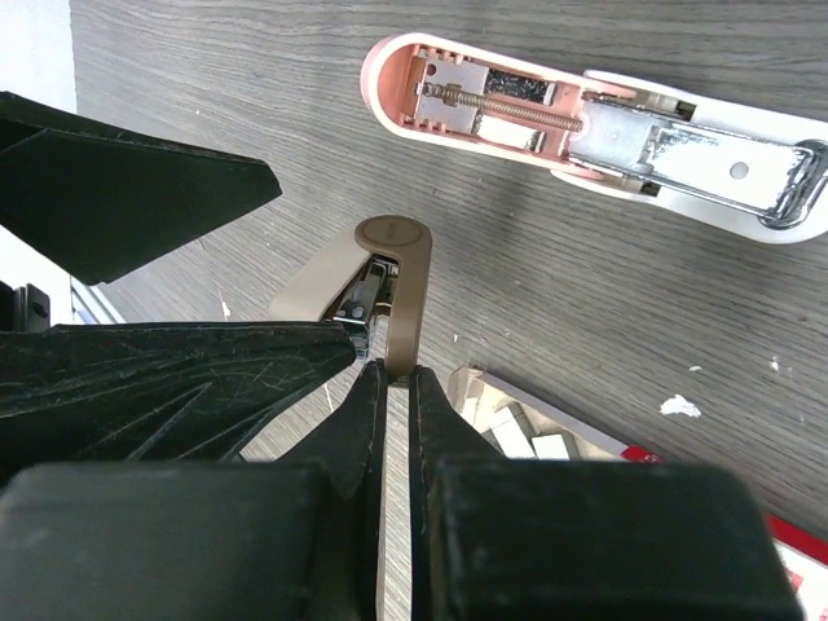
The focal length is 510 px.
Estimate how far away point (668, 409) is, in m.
0.147
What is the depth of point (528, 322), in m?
0.176
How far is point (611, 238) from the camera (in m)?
0.151
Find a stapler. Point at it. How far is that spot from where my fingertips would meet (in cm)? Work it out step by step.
Where the fingertips would meet: pixel (399, 377), depth ~ 14.9 cm
Stapler: pixel (740, 168), depth ~ 11.8 cm
Forward = object depth - fingertip depth = 11.8 - 14.9 = -3.1 cm
Right of the fingertips ~ 8.0 cm
Down from the fingertips ~ -5.2 cm
Distance = sqrt(forward**2 + right**2 + down**2) = sqrt((-3.1)**2 + 8.0**2 + (-5.2)**2) = 10.0 cm
